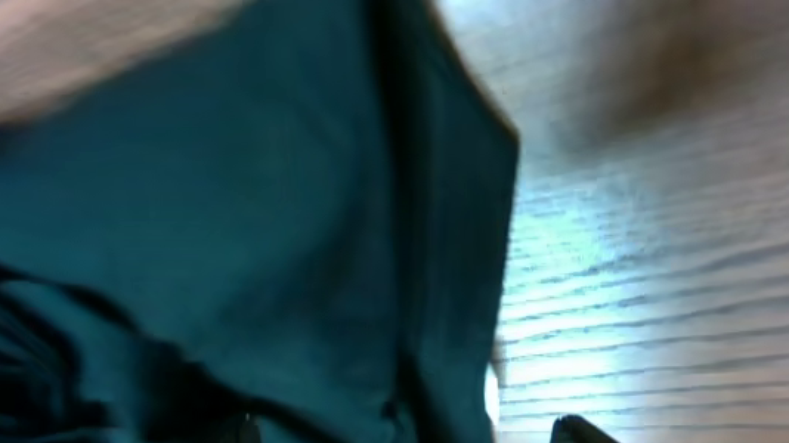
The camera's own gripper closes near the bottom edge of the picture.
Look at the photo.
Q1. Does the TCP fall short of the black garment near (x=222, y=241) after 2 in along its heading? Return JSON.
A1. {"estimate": true}

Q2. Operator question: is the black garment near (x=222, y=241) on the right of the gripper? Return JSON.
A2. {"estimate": false}

